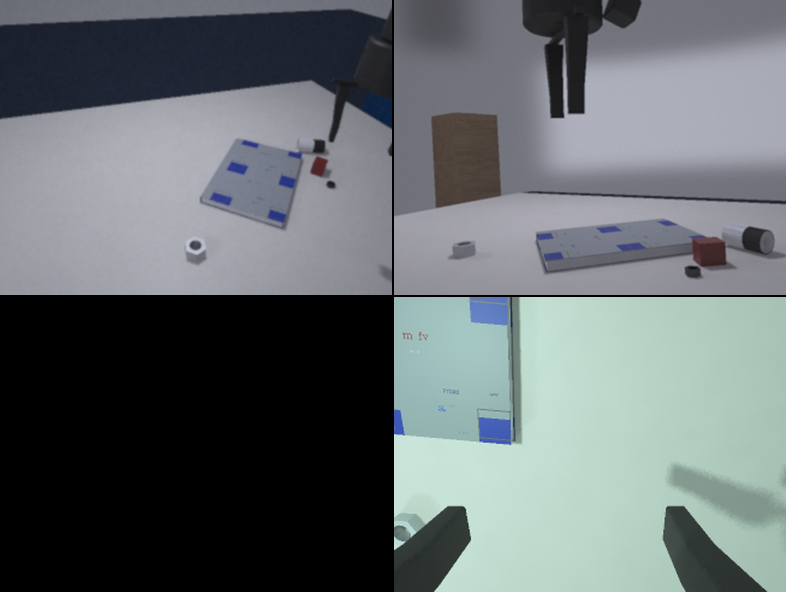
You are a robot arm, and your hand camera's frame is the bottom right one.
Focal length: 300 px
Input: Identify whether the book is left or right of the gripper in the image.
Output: Left.
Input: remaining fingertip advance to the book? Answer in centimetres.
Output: 18.0 centimeters.
